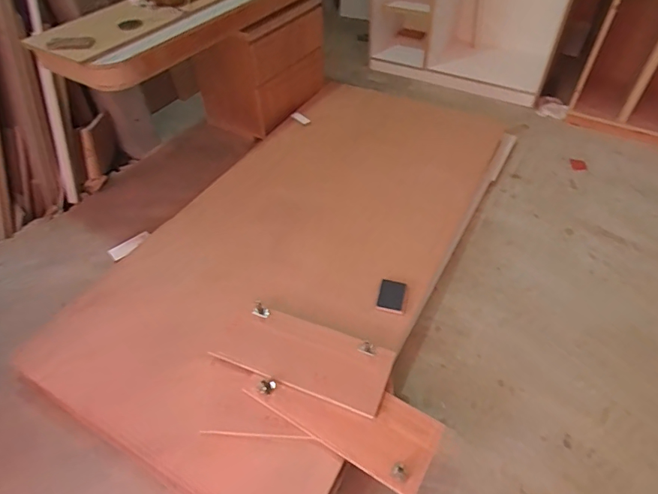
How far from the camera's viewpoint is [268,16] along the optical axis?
237.1 centimetres

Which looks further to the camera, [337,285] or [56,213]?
[56,213]

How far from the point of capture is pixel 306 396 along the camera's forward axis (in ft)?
4.520

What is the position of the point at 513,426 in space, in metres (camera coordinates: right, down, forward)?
(0.629, 0.613, 1.446)

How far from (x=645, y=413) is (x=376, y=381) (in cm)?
97.6

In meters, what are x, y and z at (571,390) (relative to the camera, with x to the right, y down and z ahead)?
(0.878, 0.521, 1.537)

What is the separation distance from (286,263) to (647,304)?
5.044 ft

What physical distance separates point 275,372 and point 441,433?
567 mm

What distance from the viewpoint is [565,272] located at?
6.332 feet

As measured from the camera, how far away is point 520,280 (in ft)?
6.205

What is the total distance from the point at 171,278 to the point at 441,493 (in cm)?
124.6

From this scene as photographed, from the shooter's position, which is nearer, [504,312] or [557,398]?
[557,398]

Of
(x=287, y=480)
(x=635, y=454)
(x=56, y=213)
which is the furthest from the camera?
(x=56, y=213)

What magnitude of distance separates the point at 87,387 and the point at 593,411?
1.761 m

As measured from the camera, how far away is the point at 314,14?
2.618 m

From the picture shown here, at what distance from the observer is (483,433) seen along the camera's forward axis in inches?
56.74

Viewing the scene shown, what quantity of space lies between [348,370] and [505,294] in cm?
83.8

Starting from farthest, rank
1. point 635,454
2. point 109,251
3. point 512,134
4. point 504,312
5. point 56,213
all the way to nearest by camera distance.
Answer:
point 512,134
point 56,213
point 109,251
point 504,312
point 635,454

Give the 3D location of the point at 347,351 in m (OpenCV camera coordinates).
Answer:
(0.062, 0.362, 1.465)

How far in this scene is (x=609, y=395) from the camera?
153.9 cm

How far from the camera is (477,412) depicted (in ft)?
4.900

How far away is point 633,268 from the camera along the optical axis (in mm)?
1929
